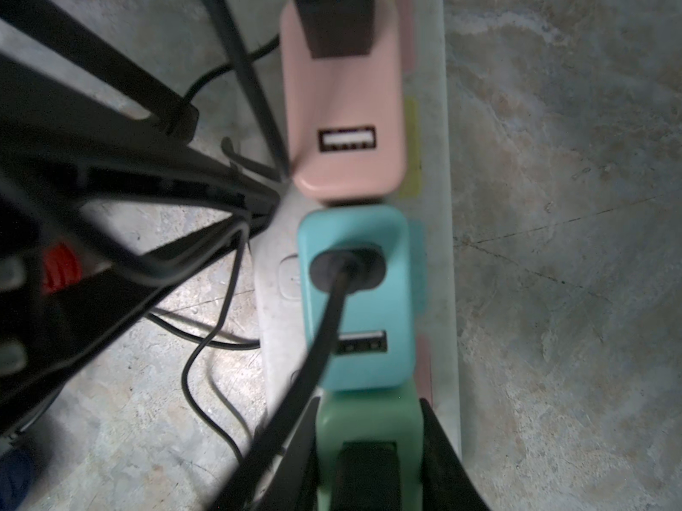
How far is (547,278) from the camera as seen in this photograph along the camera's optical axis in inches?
5.36

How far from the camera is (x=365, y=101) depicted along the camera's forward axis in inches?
2.43

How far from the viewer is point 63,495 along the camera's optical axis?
15.8 cm

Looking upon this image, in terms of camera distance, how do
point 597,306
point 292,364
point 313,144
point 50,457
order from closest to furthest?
point 313,144 → point 292,364 → point 597,306 → point 50,457

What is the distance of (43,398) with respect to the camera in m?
0.066

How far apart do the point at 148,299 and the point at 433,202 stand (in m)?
0.095

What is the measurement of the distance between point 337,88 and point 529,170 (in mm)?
116

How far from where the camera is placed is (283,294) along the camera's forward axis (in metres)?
0.110

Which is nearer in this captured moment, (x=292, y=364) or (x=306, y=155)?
(x=306, y=155)

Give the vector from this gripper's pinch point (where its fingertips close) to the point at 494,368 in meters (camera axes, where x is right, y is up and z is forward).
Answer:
(0.070, -0.004, 0.046)

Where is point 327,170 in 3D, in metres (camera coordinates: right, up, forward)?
(-0.003, 0.018, 0.064)

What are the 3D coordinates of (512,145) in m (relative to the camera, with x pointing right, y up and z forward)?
(0.083, 0.049, 0.131)

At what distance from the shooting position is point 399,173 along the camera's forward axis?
2.49 inches

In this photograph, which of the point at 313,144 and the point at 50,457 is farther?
the point at 50,457

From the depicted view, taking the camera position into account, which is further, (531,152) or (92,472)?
(92,472)

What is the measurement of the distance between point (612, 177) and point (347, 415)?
162mm

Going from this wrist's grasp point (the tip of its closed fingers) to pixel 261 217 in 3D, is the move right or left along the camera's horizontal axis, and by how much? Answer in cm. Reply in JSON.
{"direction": "left", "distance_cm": 3.6}

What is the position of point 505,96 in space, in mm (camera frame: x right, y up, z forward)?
(78, 70, 129)

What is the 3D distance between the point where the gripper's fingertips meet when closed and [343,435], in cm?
3.0

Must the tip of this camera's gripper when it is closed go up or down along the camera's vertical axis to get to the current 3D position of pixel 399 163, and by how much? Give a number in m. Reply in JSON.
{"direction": "up", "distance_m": 0.069}

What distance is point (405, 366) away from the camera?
0.068 metres

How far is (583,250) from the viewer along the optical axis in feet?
0.440

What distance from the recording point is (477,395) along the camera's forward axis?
0.470ft

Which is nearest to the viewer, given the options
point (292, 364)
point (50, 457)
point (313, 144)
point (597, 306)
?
point (313, 144)

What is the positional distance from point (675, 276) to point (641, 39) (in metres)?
0.110

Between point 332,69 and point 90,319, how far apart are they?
7.7 centimetres
